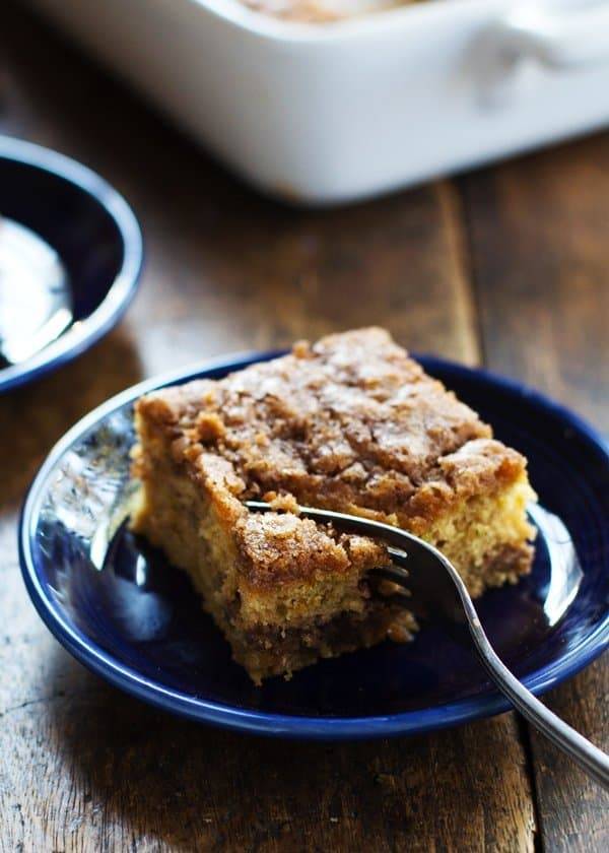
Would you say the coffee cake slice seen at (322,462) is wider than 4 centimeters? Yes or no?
yes
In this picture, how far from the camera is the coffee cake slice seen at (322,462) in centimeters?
roughly 40.0 centimeters
